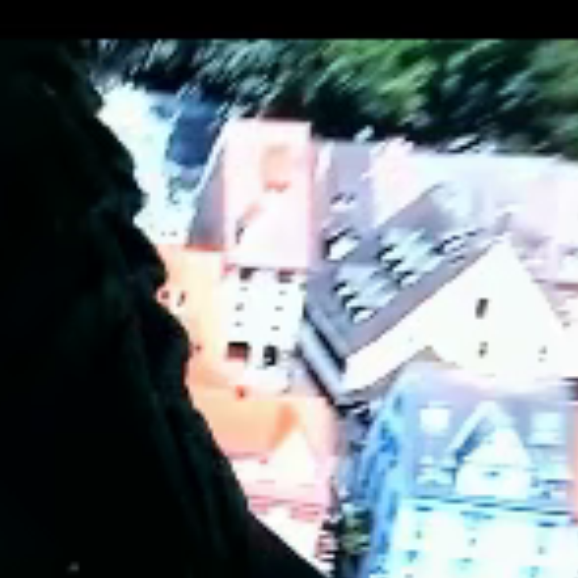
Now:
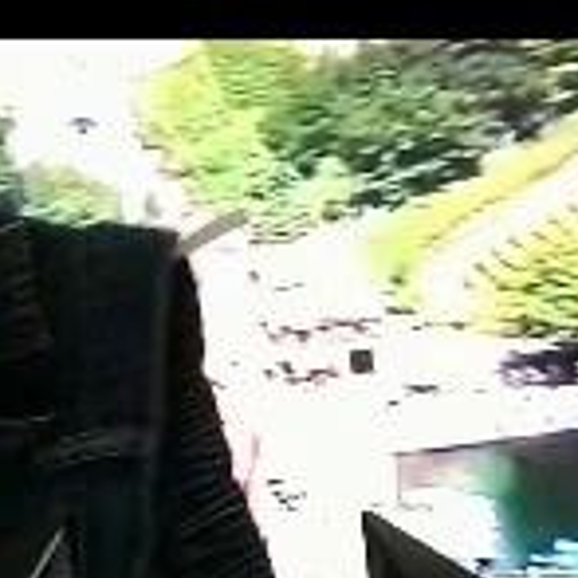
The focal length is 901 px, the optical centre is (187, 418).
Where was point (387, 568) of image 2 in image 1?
on the gripper
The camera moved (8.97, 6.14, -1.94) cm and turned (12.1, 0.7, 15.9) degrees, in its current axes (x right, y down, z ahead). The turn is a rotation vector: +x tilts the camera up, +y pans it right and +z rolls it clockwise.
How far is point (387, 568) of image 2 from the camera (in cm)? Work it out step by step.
Same point in image 1: it moves with the camera, so can't triangulate
Depth by eye ≈ 15.0 cm
